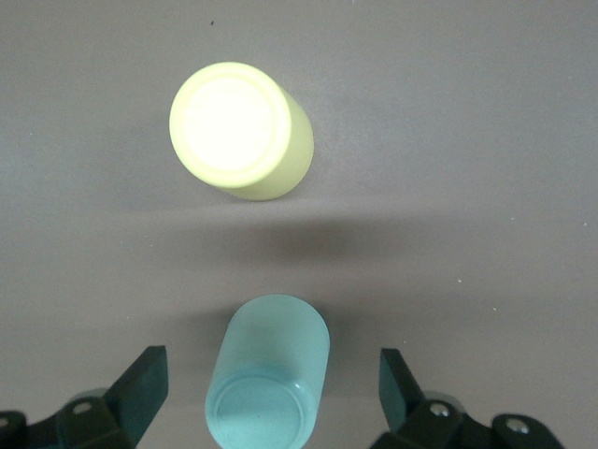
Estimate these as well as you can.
> Please state the horizontal and vertical adjustment that aligns the gripper's axis with the mint green cup near [270, 374].
0.4 cm left, then 1.3 cm down
> how much further does the gripper need to advance to be level with the mint green cup near [270, 374]
approx. 0.9 cm
